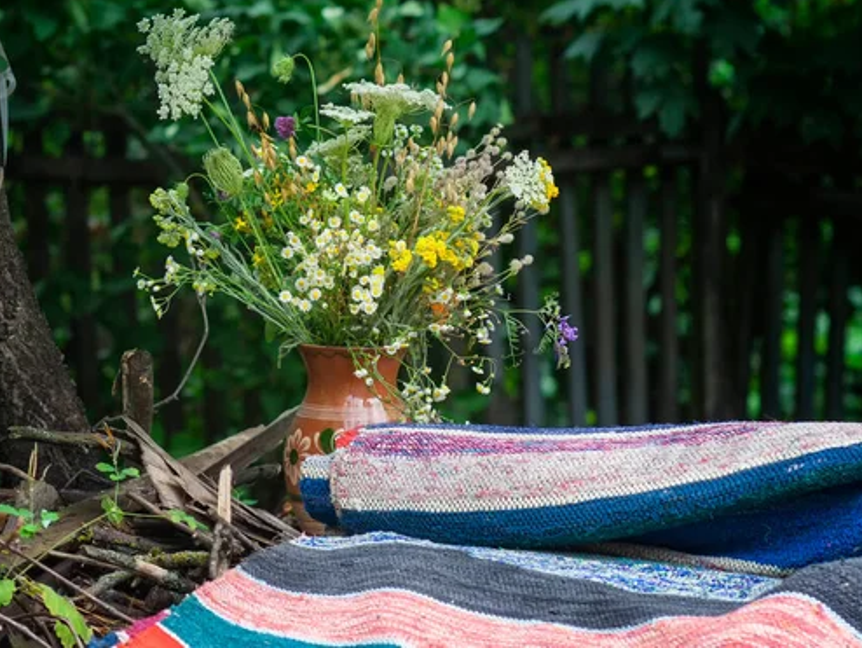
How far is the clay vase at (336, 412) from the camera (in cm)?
277.2
